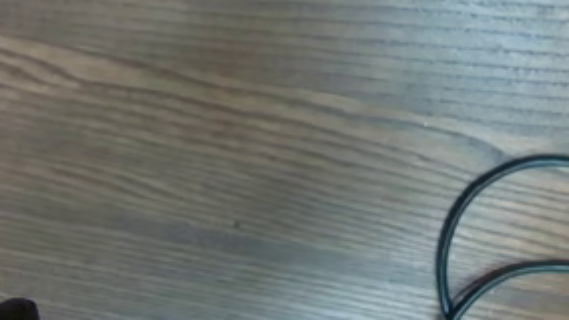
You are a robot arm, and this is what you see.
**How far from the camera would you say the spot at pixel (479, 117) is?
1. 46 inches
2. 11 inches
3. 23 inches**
2

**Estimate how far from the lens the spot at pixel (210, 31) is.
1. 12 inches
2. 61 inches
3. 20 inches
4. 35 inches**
1

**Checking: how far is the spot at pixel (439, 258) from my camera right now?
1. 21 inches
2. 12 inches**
2

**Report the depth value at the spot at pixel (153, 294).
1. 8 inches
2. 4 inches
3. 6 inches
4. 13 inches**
4

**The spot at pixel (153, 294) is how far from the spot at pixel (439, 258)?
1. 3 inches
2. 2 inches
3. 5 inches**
3

